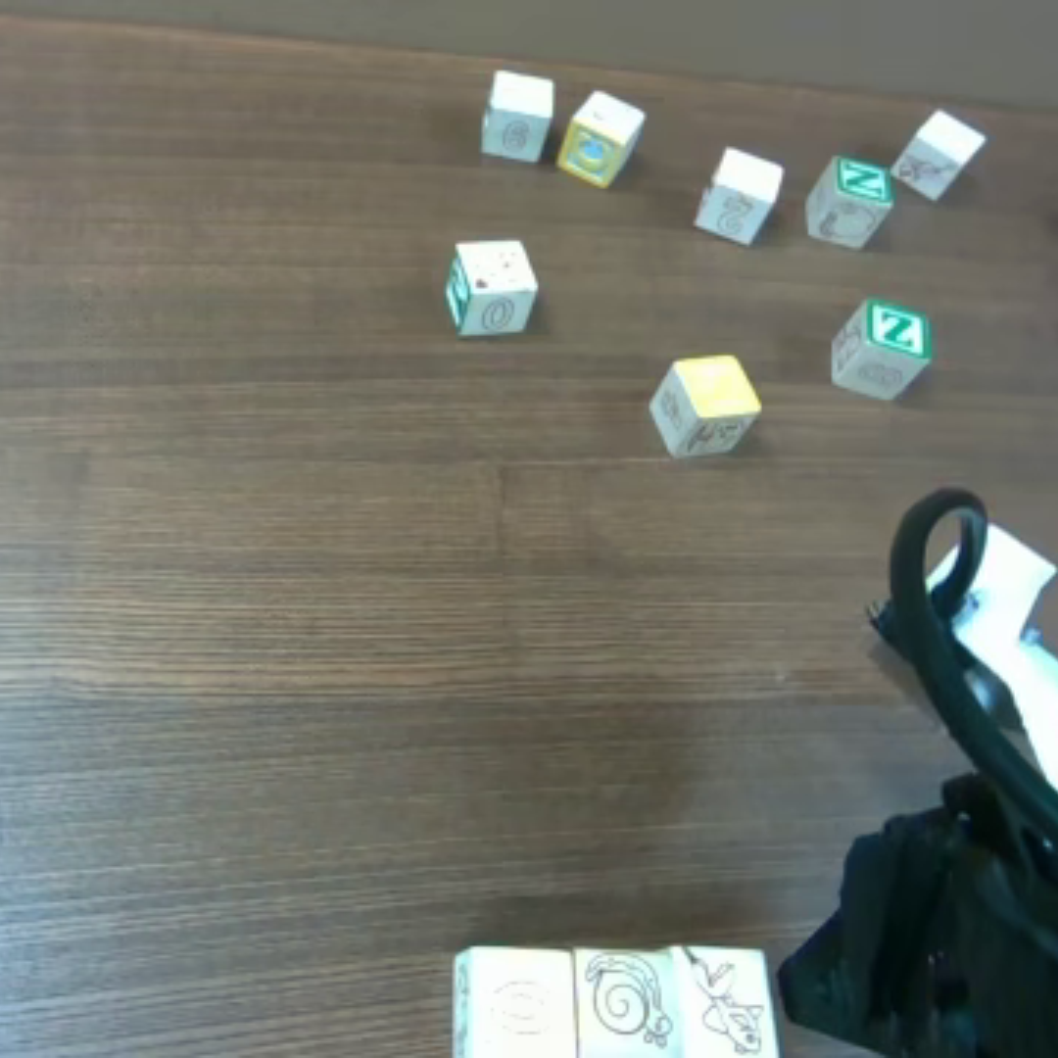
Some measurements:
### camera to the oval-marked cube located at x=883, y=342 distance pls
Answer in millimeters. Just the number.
423

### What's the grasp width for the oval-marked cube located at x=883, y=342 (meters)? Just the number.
0.040

